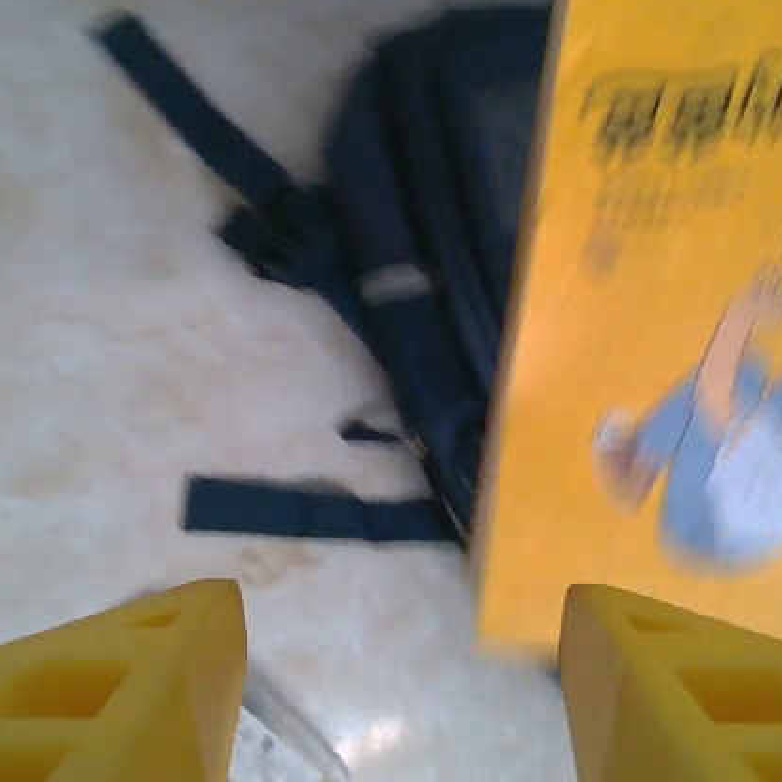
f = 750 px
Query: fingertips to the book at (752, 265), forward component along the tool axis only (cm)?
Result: 10.0
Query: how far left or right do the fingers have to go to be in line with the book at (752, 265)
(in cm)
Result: right: 8.3
